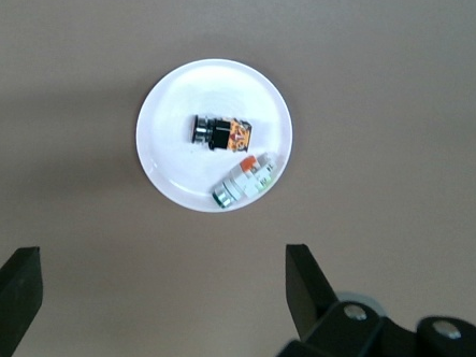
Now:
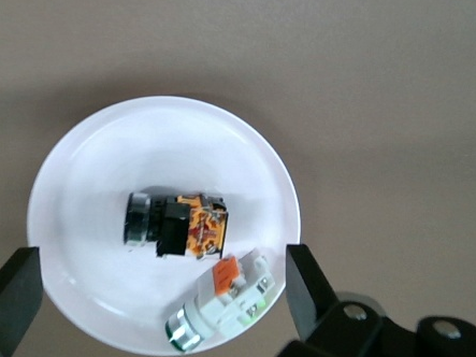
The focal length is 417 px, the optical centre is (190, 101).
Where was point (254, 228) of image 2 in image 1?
[265, 140]
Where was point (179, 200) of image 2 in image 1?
[224, 119]
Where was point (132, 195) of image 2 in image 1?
[197, 116]
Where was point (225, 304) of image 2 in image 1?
[248, 177]
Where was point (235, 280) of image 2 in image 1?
[254, 164]
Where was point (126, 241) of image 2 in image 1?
[193, 141]
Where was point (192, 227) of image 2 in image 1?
[231, 133]
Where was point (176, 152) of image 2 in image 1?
[221, 93]
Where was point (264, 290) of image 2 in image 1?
[270, 170]
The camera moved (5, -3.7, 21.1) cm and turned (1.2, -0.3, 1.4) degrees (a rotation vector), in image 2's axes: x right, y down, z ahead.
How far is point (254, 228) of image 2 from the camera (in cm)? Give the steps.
Same point in image 1: (265, 140)
Lens distortion: small
Corrected for the turn = (265, 140) rotated by (-1.2, 0.3, -1.4) degrees = (268, 147)
Disparity in y = 147 − 228 = -81 px
Pixels from centre = 147 − 101 = 46 px
Depth = (focal length × move down − pixels from centre × move ahead) / disparity = (417 × (-3.7) − 46 × 21.1) / (-81) = (-1542.9 − 970.6) / (-81) = -2513.5 / (-81) = 31.0 cm
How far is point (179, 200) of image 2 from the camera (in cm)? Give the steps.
Same point in image 1: (224, 119)
Lens distortion: small
Corrected for the turn = (224, 119) rotated by (-1.2, 0.3, -1.4) degrees = (227, 127)
Disparity in y = 127 − 200 = -73 px
Pixels from centre = 127 − 101 = 26 px
Depth = (focal length × move down − pixels from centre × move ahead) / disparity = (417 × (-3.7) − 26 × 21.1) / (-73) = (-1542.9 − 548.6) / (-73) = -2091.5 / (-73) = 28.7 cm
